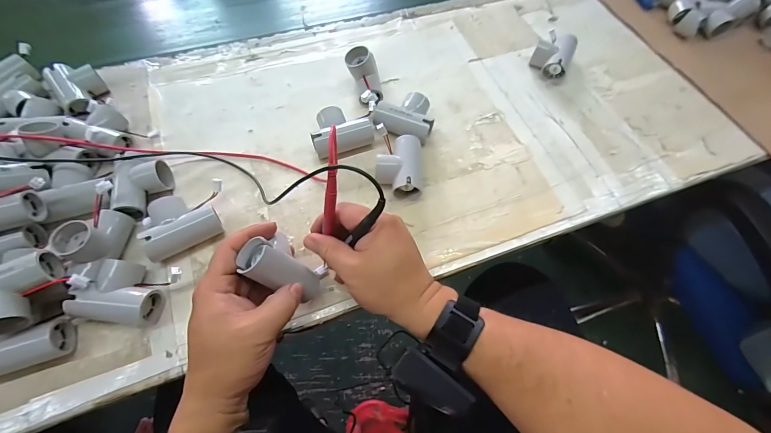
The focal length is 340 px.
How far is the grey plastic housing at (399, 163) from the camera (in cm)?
41.1
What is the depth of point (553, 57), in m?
0.49
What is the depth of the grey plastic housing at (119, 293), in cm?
32.8
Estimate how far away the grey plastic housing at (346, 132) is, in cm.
43.1
